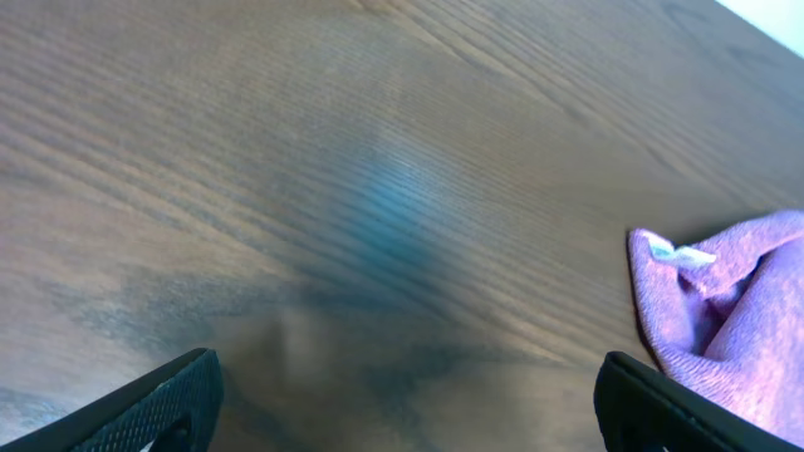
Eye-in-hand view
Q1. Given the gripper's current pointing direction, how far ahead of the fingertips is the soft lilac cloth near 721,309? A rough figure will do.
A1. Around 14 centimetres to go.

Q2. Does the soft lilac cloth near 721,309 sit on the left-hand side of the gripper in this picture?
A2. No.

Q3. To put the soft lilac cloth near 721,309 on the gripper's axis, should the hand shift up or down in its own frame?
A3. You'd move down.

